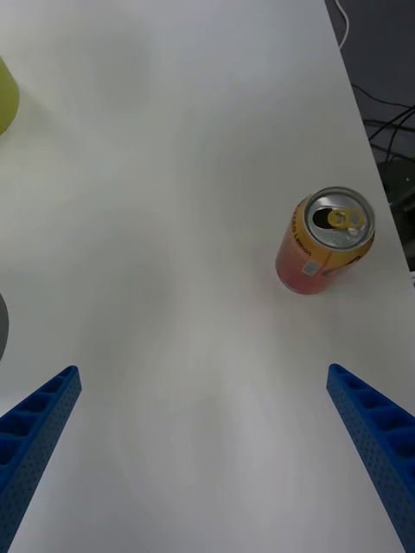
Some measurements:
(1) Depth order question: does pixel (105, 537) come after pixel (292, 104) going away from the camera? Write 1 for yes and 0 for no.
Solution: 0
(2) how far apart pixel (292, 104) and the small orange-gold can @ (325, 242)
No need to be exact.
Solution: ~276 mm
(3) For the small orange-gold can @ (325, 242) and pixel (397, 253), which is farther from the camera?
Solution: pixel (397, 253)
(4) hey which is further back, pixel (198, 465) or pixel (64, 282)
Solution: pixel (64, 282)
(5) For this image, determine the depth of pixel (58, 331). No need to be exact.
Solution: ~376 mm
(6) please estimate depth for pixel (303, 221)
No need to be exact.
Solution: ~264 mm
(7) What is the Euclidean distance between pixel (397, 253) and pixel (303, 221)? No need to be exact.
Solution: ~179 mm
